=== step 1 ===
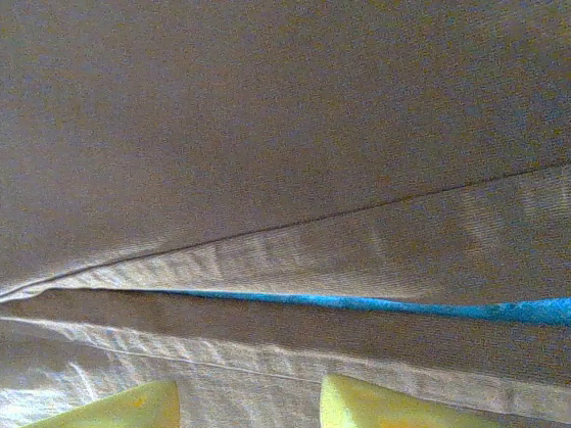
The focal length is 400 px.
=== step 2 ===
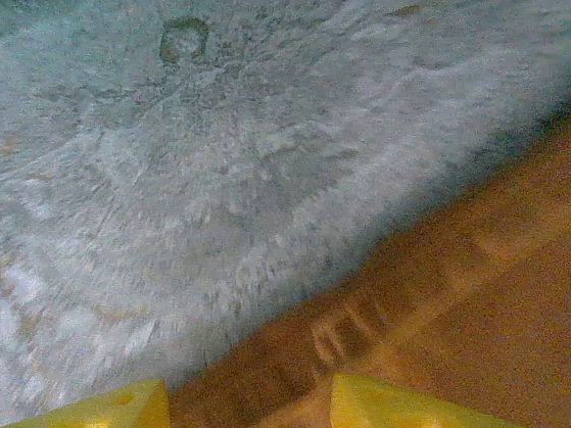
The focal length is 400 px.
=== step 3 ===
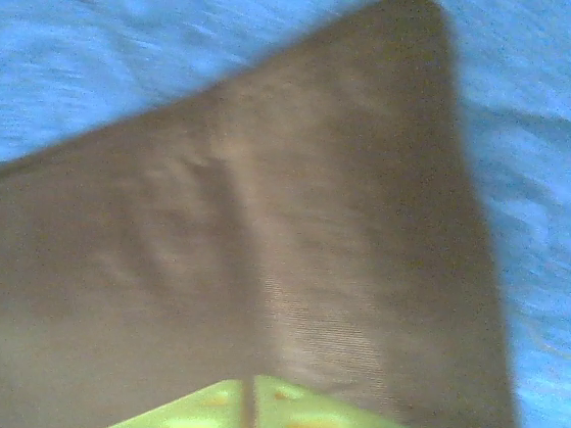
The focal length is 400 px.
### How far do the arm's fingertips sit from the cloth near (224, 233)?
approx 3.7 inches

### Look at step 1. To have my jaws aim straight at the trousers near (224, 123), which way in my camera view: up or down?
Looks like up.

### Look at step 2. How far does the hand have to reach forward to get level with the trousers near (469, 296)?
The trousers near (469, 296): 0.7 inches.

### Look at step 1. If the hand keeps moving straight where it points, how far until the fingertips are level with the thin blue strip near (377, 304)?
About 1.8 inches along the axis.

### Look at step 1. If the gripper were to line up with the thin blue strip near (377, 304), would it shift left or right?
Hmm, right.

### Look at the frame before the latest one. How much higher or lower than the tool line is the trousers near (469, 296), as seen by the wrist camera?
It's 0.6 inches up.

